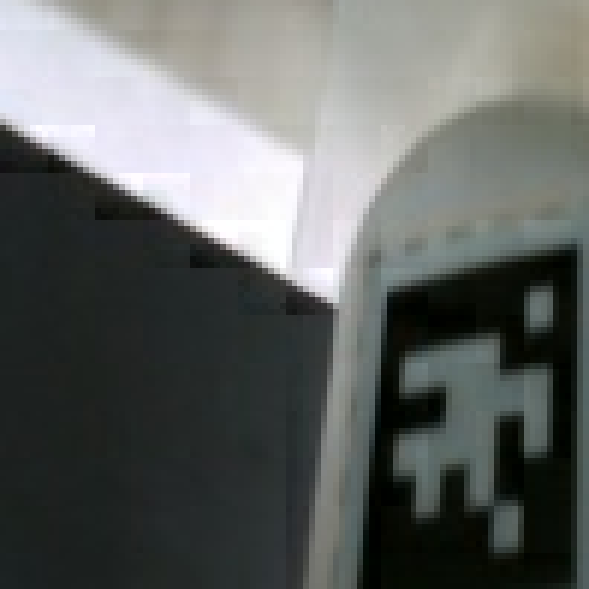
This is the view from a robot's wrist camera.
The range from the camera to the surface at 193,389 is 259 millimetres.
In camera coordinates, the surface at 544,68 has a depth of 109 millimetres.
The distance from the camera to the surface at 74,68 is 172 millimetres.
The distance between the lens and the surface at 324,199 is 132 millimetres.
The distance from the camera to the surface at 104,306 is 250 millimetres.
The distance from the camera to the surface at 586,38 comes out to 110 millimetres.
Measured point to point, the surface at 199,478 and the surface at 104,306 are 44 millimetres apart.
